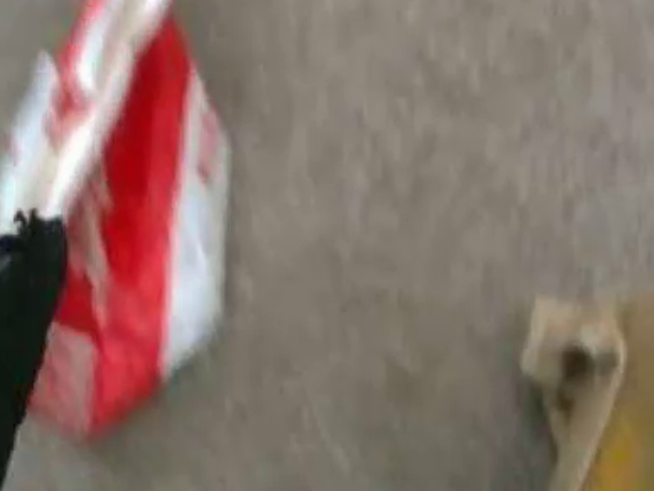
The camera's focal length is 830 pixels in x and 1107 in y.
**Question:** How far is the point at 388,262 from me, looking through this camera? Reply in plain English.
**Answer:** 29.2 cm or so.

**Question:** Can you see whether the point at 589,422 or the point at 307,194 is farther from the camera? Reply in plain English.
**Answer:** The point at 307,194 lies farther out.

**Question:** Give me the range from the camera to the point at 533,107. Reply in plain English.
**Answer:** Roughly 31.3 cm.

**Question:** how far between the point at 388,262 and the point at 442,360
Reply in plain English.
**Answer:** Close to 3.3 cm.

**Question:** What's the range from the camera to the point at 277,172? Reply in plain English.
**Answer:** About 30.7 cm from the camera.

